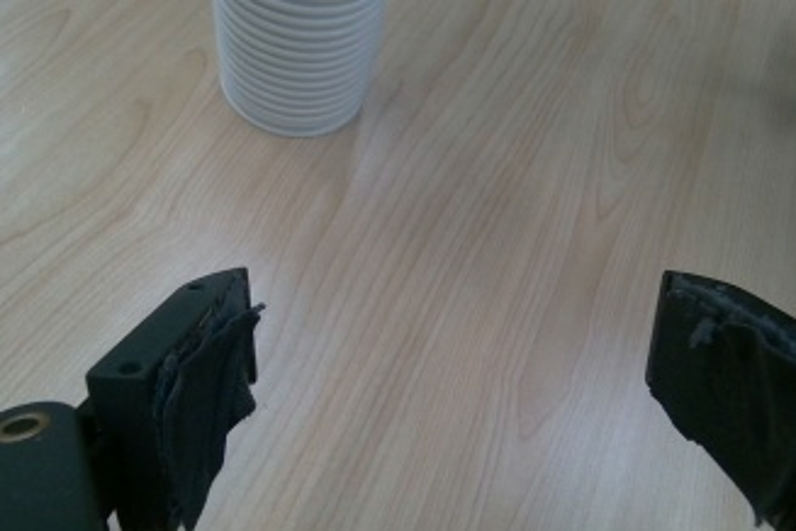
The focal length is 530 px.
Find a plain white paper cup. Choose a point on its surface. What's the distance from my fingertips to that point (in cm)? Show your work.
Where the fingertips would meet: pixel (444, 327), depth ≈ 11.4 cm
Plain white paper cup: pixel (298, 45), depth ≈ 20.9 cm
Ahead = object depth - fingertip depth = 20.9 - 11.4 = 9.5 cm
Right of the fingertips ≈ -5.0 cm
Down from the fingertips ≈ -10.5 cm
Straight-line distance = √(ahead² + right² + down²) = √(9.5² + (-5.0)² + (-10.5)²) = 15.0 cm
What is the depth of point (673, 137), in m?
0.319
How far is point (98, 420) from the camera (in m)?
0.070
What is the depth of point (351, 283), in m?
0.232
